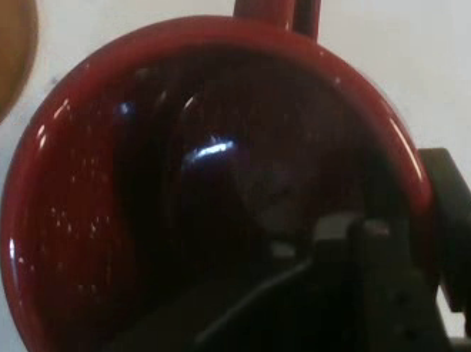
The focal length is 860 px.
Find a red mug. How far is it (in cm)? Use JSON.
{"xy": [197, 146], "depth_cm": 23.3}
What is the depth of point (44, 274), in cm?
18.3
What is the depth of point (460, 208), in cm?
15.3
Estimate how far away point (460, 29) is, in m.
0.47
